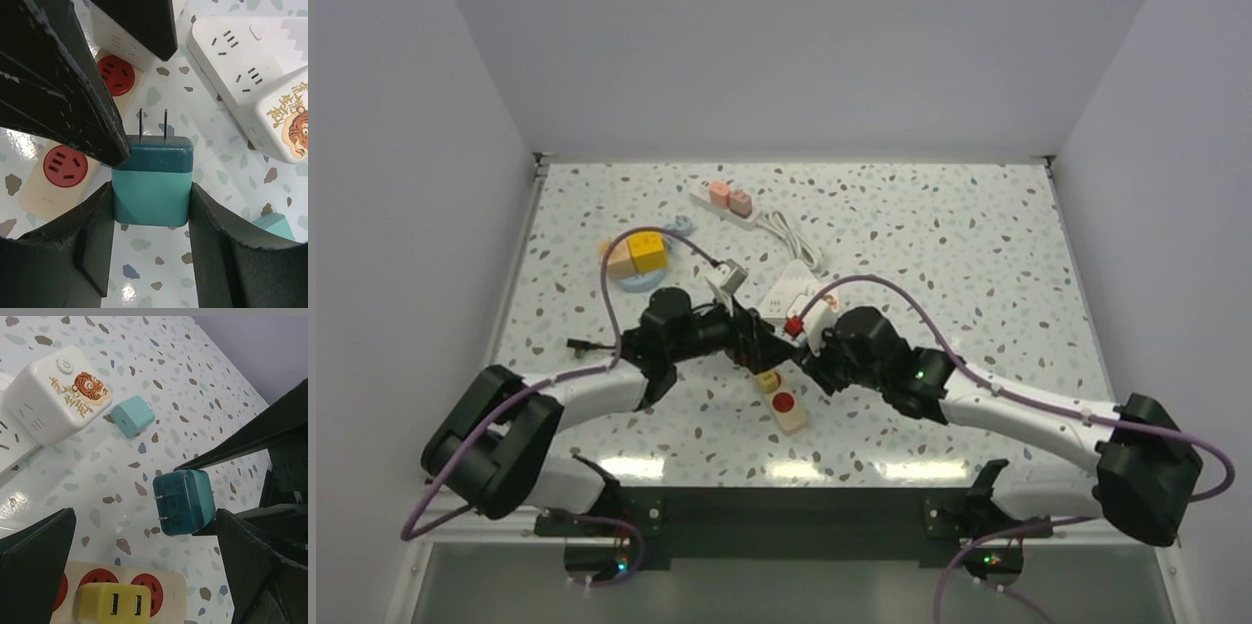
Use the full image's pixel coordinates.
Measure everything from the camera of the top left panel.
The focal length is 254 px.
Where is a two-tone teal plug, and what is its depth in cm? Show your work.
Pixel: (152, 186)
Opposite edges: (149, 226), (154, 135)
Size in the image = √((154 - 149)² + (226 - 135)²) = 91 px
Actual size ≈ 4.7 cm
Depth = focal length × actual size / size in the image = 254 × 4.7 / 91 = 13.1 cm
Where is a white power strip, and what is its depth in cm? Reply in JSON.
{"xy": [245, 57], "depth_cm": 23.7}
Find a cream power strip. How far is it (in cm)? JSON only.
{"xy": [40, 189], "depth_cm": 21.1}
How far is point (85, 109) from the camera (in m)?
0.083
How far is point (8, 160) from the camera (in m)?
0.235
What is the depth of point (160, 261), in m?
0.252
